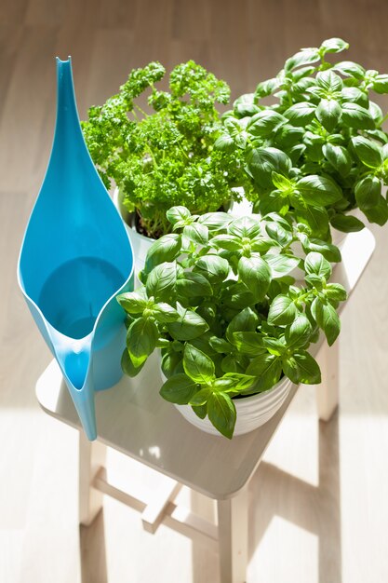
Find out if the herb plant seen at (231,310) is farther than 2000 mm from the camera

no

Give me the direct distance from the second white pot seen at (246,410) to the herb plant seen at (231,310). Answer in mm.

Just about 83 mm.

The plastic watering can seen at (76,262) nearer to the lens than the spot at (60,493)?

yes

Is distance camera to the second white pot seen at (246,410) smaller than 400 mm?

no

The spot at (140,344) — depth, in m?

It's roughly 0.921 m from the lens.

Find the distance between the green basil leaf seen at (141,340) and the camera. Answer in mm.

920 mm.

